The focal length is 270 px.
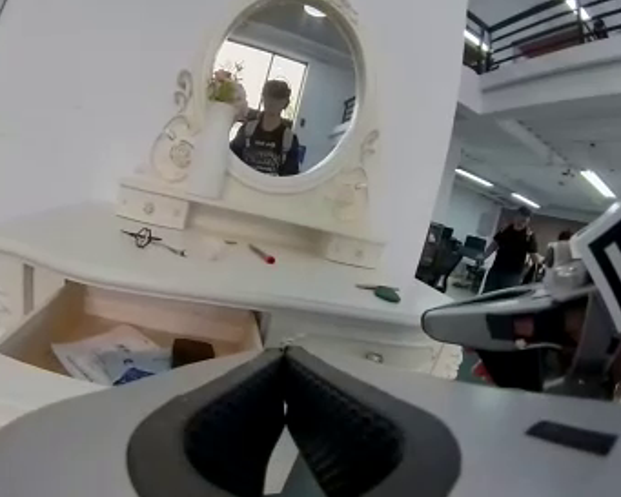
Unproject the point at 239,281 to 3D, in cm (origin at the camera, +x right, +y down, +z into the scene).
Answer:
(-11.5, 5.4, 43.6)

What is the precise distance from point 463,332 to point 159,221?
2.055 feet

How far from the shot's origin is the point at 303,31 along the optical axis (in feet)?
2.286

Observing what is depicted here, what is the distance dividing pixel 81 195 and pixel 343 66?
0.900 metres

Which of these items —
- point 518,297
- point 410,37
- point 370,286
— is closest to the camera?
point 518,297

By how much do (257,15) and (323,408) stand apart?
93.6 cm

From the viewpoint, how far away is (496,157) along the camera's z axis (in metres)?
4.283

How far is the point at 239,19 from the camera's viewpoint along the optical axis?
2.003 ft

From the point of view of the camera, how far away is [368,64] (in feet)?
2.469

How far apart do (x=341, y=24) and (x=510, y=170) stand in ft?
17.630

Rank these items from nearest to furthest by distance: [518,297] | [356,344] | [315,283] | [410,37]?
[518,297], [356,344], [315,283], [410,37]

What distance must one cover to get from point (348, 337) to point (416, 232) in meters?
0.642

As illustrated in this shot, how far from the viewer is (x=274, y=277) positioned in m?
0.502

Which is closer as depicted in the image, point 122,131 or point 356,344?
point 356,344

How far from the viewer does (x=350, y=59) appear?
76.8cm

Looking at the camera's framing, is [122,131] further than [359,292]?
Yes

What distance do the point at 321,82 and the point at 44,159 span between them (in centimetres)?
88.2

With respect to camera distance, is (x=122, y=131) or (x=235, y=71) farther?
(x=122, y=131)

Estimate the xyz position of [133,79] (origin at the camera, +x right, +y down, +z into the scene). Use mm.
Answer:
(-487, -467, 586)

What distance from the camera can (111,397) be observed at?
67mm

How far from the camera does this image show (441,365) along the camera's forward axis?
23.56 inches

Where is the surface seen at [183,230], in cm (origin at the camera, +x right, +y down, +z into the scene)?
(-30.7, -4.1, 61.8)

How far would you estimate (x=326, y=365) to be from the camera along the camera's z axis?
9.8 cm
